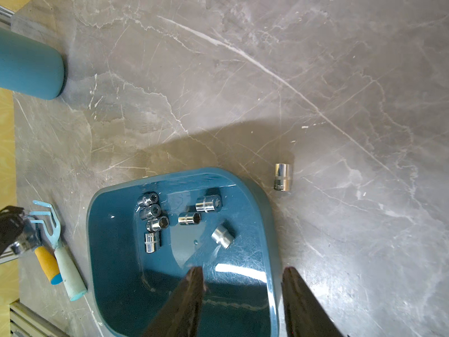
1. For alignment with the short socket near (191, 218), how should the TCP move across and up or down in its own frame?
5.9 centimetres to the left and 7.3 centimetres down.
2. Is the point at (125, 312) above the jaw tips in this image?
No.
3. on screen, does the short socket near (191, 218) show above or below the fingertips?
Above.
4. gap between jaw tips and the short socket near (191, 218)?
15.8 centimetres.
